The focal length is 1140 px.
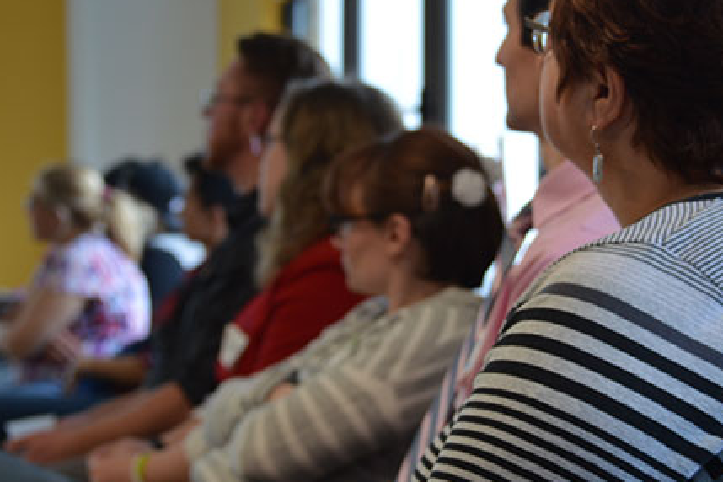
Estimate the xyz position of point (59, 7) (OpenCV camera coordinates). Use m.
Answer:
(-2.39, -1.85, 9.02)

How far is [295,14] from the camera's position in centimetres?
647

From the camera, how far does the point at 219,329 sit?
8.81ft

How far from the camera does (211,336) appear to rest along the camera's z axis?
270 centimetres

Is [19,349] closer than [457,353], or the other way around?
[457,353]

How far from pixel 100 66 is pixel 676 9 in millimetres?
6948

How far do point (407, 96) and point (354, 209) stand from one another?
302cm

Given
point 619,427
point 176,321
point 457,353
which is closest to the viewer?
point 619,427

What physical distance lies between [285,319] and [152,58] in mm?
5581

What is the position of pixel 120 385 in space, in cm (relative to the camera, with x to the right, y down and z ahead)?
(-78, 46, 369)

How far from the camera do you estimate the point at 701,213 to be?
869mm

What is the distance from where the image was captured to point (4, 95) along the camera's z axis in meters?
8.86

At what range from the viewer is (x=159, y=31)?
7557 millimetres

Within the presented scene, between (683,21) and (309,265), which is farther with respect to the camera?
(309,265)

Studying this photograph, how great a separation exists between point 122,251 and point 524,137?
6.24 ft

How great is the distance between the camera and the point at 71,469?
100.0 inches

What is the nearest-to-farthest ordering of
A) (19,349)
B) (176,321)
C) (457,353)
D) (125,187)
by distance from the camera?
(457,353)
(176,321)
(19,349)
(125,187)

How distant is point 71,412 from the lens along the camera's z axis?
360 cm

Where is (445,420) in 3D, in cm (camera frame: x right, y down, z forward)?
(10, 22, 140)

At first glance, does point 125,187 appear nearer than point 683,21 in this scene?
No

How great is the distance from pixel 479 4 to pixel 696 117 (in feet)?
10.8

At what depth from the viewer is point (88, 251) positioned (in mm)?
4207

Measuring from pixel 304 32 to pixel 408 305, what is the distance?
469 cm
